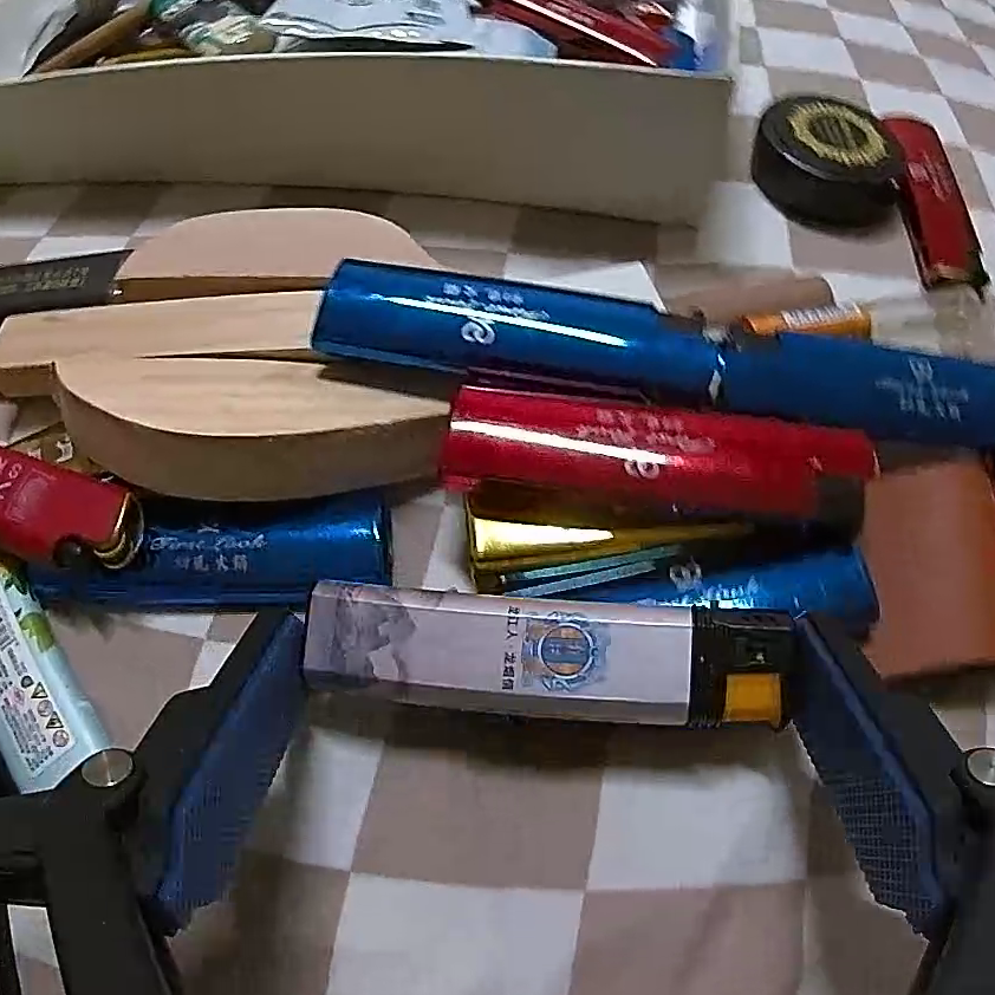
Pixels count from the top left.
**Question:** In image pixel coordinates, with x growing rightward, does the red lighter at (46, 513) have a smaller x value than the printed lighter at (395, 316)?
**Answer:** Yes.

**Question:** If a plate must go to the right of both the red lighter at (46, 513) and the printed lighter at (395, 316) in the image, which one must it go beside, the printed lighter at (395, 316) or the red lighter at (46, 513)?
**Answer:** The printed lighter.

